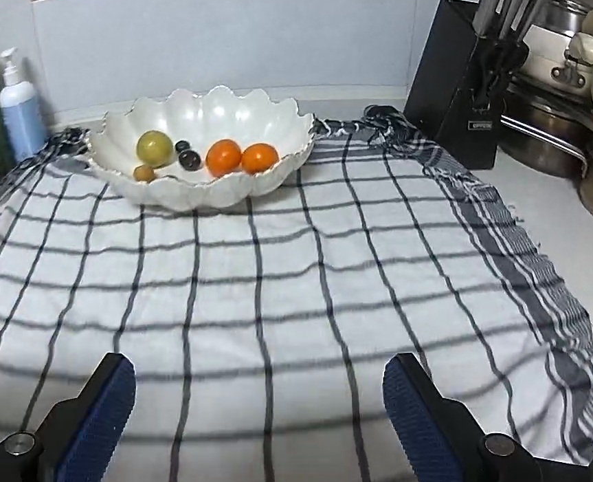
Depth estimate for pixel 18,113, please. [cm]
48.2 cm.
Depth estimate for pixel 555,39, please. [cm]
49.2 cm.
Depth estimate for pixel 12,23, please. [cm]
46.0 cm.
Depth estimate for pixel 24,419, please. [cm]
24.6 cm.
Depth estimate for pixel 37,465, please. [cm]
6.3 cm.
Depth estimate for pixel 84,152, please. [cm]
56.8 cm.
